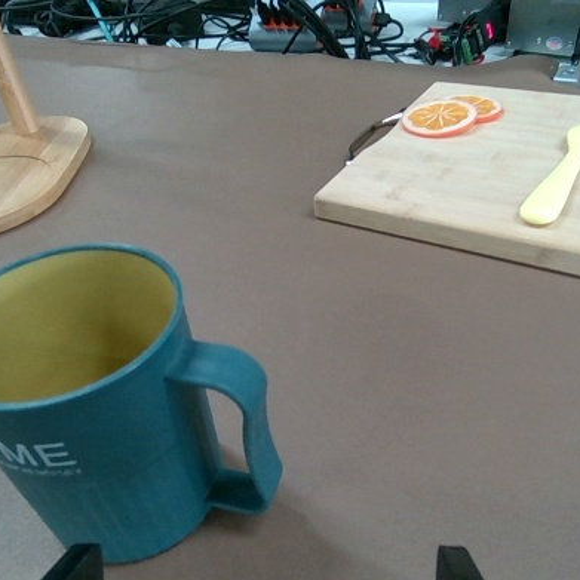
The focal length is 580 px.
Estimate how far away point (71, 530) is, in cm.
20.6
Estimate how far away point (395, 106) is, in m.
0.540
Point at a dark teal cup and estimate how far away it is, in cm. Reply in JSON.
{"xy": [68, 362], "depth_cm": 24.1}
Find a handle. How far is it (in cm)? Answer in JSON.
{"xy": [217, 367], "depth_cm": 18.0}
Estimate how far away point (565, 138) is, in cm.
41.2
